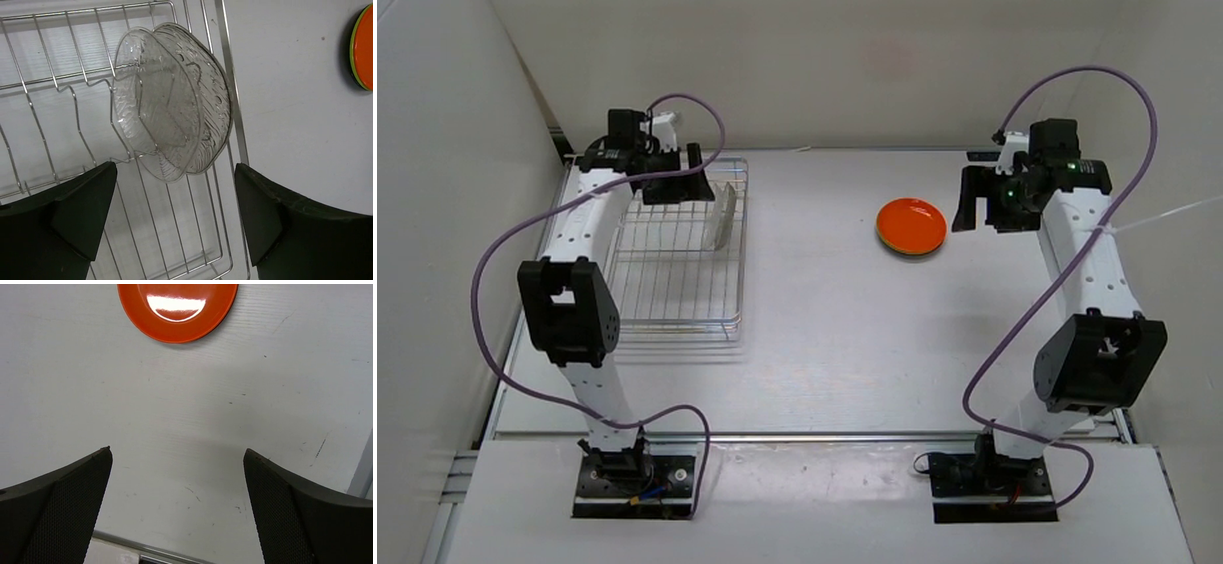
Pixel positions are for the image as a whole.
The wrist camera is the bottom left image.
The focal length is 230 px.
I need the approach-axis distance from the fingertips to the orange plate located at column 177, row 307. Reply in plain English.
Along the tool axis, the orange plate located at column 177, row 307 sits beyond the tool tip by 23.1 cm.
